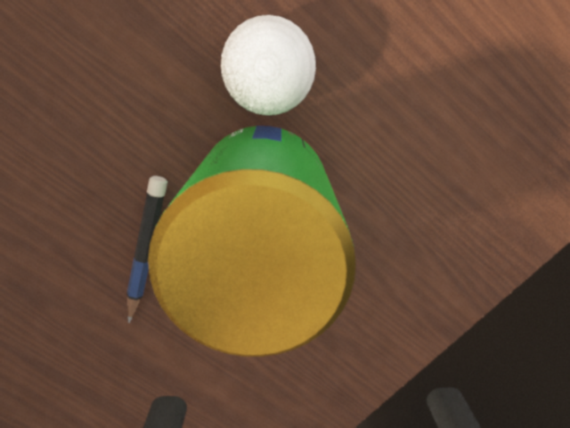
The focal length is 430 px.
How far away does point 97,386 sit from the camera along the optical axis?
0.301m

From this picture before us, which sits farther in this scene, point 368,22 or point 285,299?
point 368,22

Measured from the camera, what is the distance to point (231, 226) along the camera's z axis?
0.475 ft

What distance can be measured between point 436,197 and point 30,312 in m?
0.267

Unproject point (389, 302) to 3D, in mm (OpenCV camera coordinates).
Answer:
(68, 58, 281)

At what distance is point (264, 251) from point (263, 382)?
0.186 m

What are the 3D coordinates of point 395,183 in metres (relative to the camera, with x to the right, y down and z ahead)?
(0.065, -0.018, 0.255)

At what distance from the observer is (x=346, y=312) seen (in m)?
0.284

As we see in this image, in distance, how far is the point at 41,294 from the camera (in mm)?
277

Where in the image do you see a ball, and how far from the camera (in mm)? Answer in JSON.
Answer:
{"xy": [268, 65], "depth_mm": 189}

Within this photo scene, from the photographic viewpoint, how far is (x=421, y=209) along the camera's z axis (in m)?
0.260

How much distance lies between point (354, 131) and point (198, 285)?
13.6cm

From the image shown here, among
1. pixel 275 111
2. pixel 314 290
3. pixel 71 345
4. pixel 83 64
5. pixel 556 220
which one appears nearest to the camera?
pixel 314 290

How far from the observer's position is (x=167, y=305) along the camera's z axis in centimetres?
15.5

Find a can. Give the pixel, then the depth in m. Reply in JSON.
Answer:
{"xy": [254, 247], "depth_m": 0.147}

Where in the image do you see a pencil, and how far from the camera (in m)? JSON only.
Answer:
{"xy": [143, 242], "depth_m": 0.255}

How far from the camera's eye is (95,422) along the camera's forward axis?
312 mm

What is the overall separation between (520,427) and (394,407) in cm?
23.3

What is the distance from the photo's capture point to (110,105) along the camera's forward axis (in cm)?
23.8

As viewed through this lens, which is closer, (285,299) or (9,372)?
(285,299)
